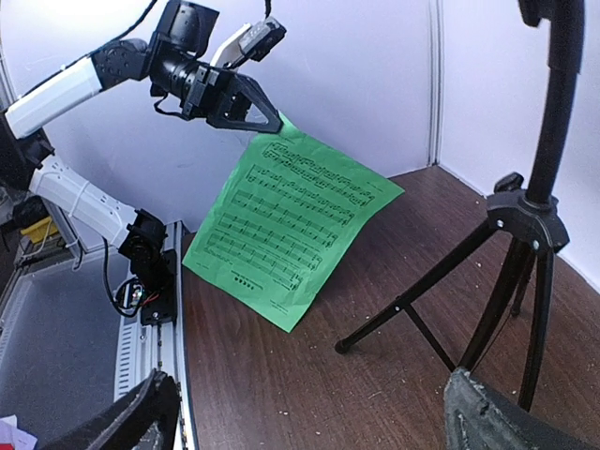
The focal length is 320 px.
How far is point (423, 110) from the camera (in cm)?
79.3
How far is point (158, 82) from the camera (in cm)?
35.6
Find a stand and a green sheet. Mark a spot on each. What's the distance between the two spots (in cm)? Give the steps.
Stand: at (523, 213), depth ~ 17.9 cm
Green sheet: at (296, 201), depth ~ 41.0 cm
Difference across the image ~ 15.9 cm
Depth difference = 41.0 - 17.9 = 23.1 cm
Distance = sqrt(difference across the image**2 + depth difference**2) = sqrt(15.9**2 + 23.1**2) = 28.0 cm
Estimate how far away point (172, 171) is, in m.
0.68
